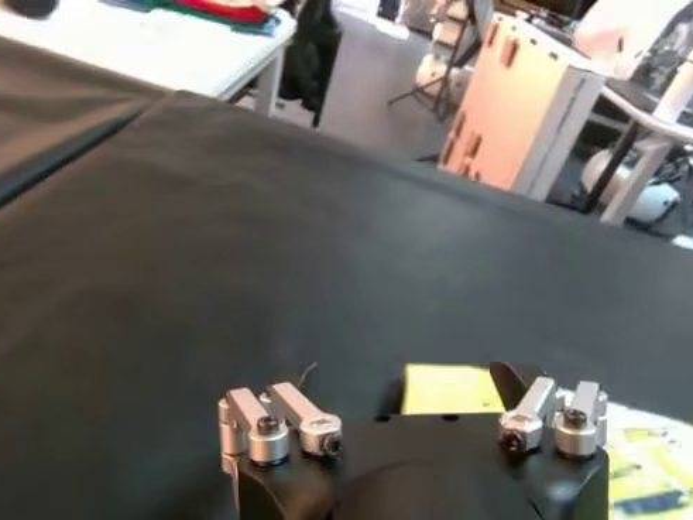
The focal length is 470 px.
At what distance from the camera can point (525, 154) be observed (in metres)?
1.186

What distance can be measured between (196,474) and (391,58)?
4.556 m

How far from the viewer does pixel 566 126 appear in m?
1.132

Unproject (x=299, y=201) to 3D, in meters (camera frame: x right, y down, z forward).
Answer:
(-0.044, -0.056, 0.450)

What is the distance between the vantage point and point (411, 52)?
4.718 metres

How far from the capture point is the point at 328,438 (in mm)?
152

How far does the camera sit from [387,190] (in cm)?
51.1

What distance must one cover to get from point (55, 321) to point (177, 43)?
569 millimetres

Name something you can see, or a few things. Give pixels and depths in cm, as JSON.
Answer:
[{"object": "shirt", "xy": [685, 467], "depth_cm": 25.7}]

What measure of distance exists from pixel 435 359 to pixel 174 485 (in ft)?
0.600

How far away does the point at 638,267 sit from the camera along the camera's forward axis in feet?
1.708

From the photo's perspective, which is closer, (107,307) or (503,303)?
(107,307)

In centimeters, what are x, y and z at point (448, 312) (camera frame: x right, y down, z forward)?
(8.4, 4.3, 37.4)

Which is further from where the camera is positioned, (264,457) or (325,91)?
(325,91)

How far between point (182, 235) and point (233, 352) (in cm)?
12.2

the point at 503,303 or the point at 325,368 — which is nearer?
the point at 325,368

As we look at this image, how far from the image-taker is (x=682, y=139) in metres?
1.214

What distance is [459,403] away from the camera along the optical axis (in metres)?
0.286
